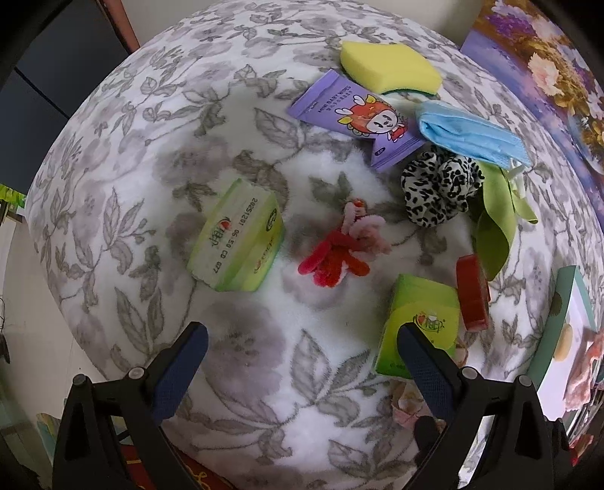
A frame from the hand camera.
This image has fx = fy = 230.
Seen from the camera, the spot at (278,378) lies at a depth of 14 cm.
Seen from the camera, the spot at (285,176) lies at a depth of 16 cm.
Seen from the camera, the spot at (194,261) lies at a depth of 9 cm.
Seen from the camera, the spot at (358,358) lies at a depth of 14 cm.
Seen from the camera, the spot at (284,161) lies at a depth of 16 cm.
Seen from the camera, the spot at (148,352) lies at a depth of 14 cm.
